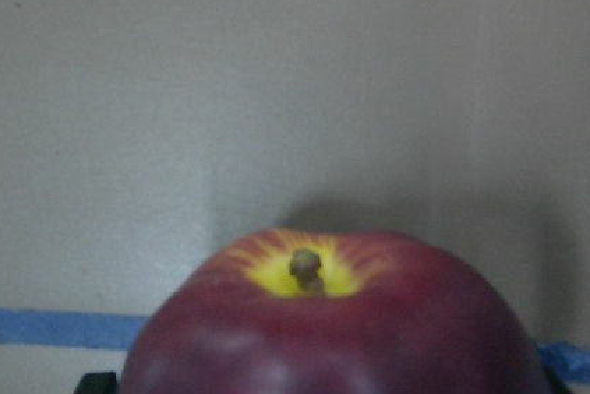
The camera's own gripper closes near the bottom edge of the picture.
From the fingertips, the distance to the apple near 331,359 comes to 5.6 cm.
